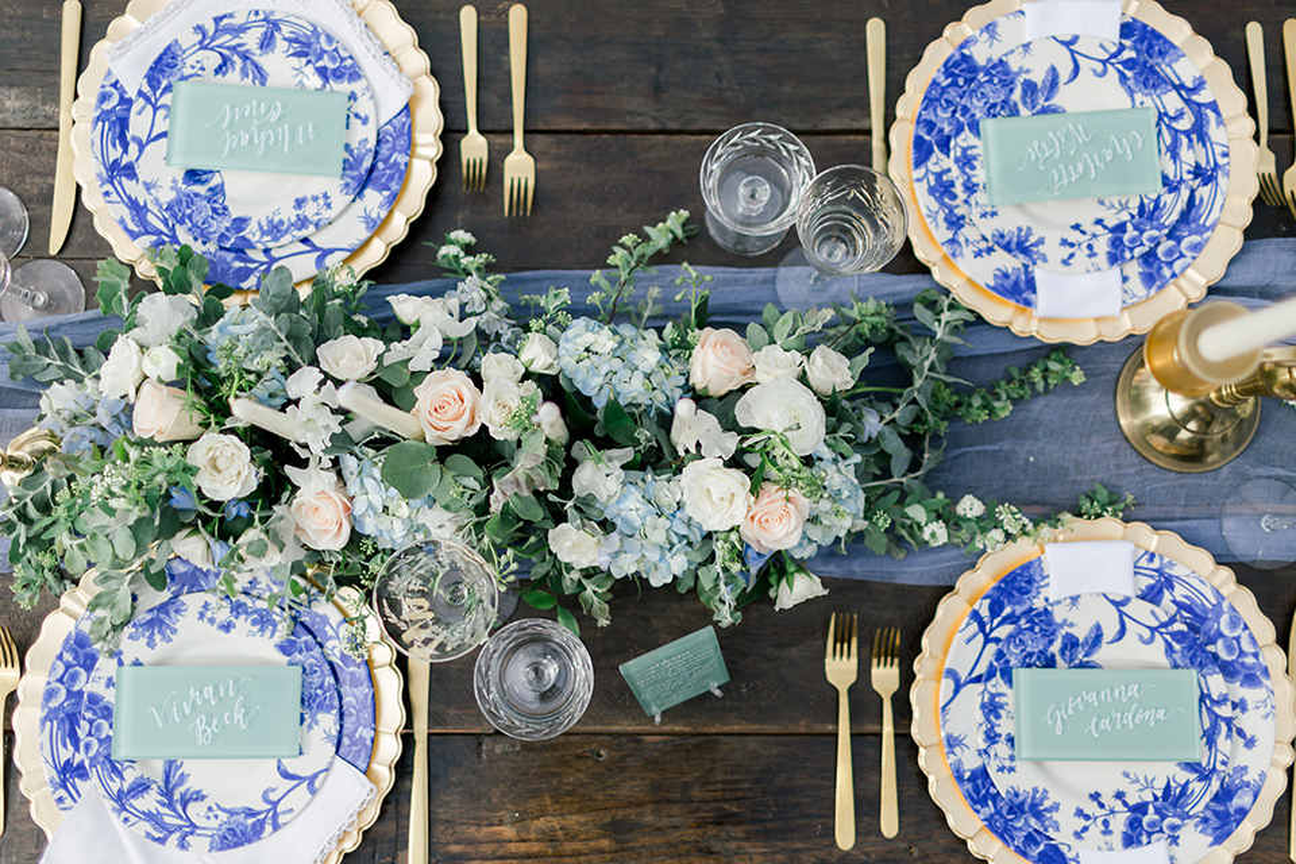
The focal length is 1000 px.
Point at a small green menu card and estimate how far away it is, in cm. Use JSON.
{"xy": [207, 712], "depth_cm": 78.7}
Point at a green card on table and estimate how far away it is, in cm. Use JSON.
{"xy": [257, 128], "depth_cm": 80.5}
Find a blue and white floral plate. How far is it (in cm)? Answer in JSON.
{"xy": [249, 191], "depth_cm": 80.7}
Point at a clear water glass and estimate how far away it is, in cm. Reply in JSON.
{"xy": [753, 186], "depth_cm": 84.5}
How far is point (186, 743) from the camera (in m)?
0.786
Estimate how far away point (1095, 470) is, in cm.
84.0
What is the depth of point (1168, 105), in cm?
82.4
